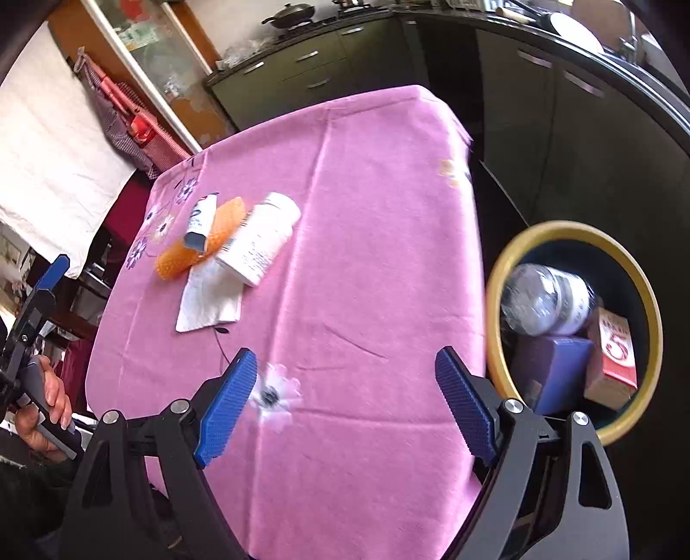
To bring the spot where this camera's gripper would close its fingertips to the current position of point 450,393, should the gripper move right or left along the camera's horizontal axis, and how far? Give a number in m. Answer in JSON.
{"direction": "right", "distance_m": 0.042}

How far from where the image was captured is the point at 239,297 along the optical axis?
24.1 cm

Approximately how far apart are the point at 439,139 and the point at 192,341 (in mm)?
350

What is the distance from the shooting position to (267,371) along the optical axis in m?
0.197

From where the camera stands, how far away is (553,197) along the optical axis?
601 mm

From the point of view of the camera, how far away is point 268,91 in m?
1.350

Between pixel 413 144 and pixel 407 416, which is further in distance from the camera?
pixel 413 144

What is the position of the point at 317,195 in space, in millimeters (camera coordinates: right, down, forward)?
(-27, -96, 276)

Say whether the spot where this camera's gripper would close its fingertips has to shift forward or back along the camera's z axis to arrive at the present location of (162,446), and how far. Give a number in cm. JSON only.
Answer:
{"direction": "back", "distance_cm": 7.9}

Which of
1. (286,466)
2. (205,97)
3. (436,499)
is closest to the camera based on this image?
(436,499)

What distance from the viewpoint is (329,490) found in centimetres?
13.9

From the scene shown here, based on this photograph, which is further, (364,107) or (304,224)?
(364,107)

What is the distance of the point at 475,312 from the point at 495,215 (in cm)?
98.7

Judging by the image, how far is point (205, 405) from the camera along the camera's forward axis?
0.237ft

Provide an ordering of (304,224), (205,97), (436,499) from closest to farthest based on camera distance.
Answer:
(436,499), (304,224), (205,97)

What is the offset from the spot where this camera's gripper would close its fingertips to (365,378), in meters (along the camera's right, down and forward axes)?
(0.014, 0.027, 0.042)

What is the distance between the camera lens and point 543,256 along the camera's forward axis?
233 mm

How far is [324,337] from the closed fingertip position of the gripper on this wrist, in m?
0.068

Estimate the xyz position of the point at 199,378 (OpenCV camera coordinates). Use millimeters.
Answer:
(-136, 89, 215)

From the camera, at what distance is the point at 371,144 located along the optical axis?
0.293 metres

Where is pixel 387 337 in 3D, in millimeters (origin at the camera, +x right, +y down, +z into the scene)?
(31, 36, 180)

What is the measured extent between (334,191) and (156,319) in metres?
0.273

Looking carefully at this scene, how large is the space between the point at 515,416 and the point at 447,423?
3.54 inches

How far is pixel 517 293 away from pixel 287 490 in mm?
253

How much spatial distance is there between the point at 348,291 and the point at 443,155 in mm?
179

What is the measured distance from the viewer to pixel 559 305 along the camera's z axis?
176 millimetres
